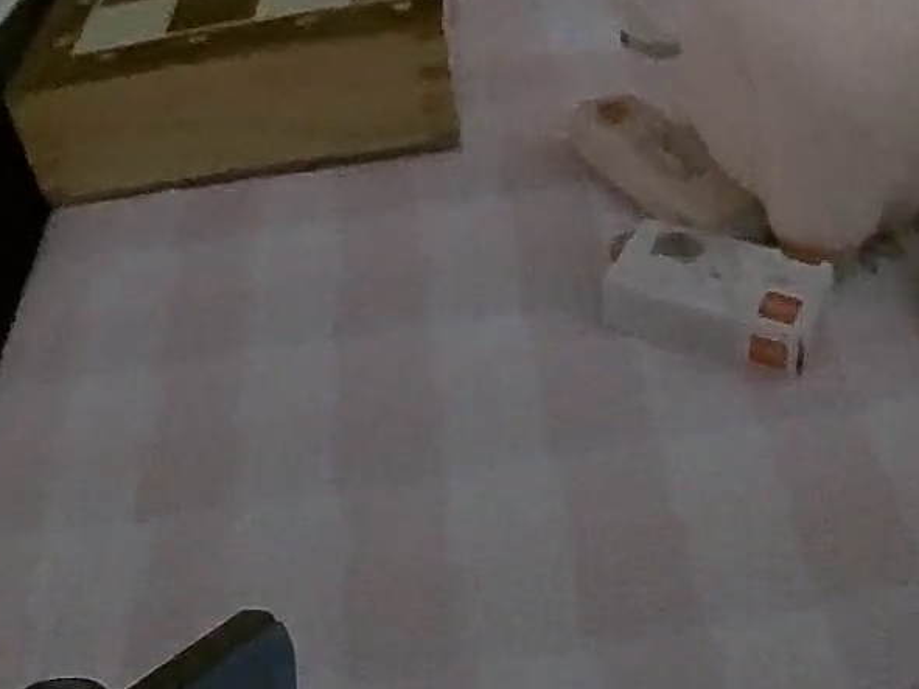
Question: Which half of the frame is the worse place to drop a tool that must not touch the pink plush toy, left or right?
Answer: right

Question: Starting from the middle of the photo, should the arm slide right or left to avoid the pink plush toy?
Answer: left

